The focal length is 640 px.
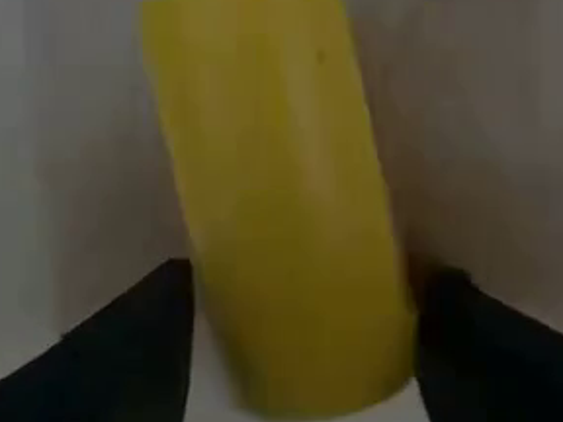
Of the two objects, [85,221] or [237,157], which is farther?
[85,221]

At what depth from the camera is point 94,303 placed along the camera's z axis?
11.4 cm

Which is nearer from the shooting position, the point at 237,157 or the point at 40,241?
the point at 237,157

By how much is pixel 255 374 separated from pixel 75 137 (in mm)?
50

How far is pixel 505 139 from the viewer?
0.104 metres

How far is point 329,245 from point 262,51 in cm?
2.8

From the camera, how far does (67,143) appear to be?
0.108 metres

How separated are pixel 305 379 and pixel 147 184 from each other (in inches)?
1.66

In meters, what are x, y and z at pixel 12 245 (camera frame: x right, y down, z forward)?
(-0.049, 0.006, 0.113)

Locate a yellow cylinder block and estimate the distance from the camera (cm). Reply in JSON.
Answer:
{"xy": [276, 176], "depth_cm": 8.6}

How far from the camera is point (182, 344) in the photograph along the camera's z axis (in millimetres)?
96

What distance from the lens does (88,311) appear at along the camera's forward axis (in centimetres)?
11.4

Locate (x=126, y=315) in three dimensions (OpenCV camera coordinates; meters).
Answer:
(-0.019, 0.013, 0.079)

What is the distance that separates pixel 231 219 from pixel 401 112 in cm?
3.5

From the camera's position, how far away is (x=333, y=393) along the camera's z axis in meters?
0.093

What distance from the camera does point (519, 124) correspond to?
10.3cm

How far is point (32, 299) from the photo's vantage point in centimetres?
11.5
